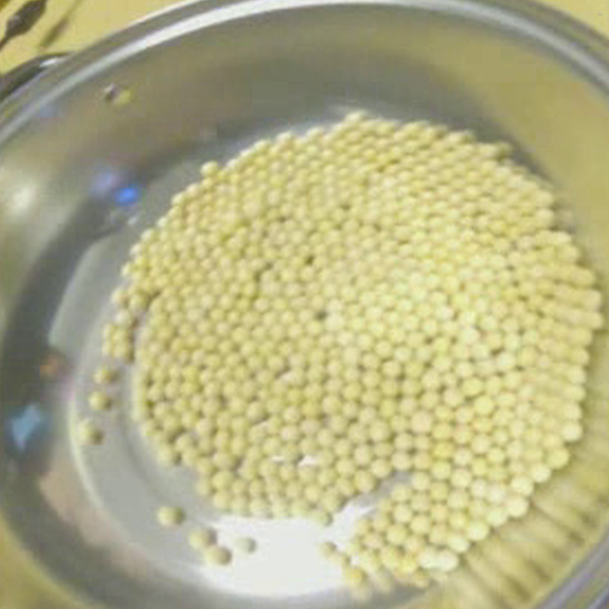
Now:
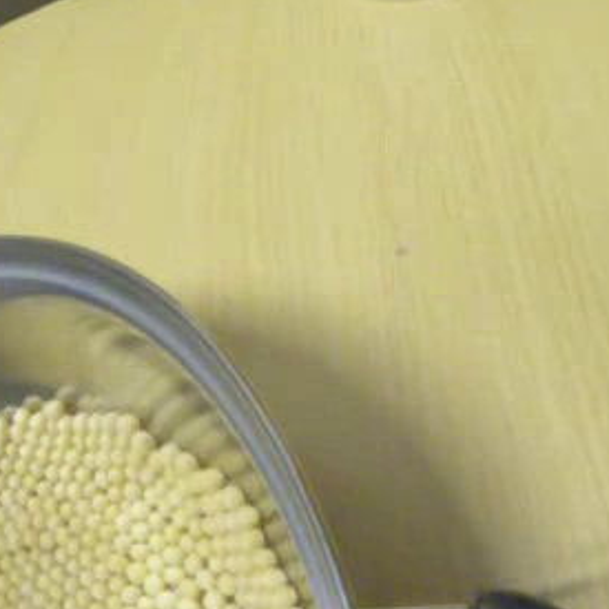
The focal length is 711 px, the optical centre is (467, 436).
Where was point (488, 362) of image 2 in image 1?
out of view
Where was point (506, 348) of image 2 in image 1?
out of view
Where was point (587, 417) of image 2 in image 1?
out of view
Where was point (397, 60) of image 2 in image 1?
out of view
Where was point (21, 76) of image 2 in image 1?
out of view
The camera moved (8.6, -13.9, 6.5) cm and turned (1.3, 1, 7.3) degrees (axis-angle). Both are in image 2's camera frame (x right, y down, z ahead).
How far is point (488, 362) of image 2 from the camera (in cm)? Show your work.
In image 1: out of view, so can't triangulate
Depth by eye ~ 21.4 cm
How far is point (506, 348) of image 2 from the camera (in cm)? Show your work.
In image 1: out of view, so can't triangulate
Depth by eye ~ 21.5 cm
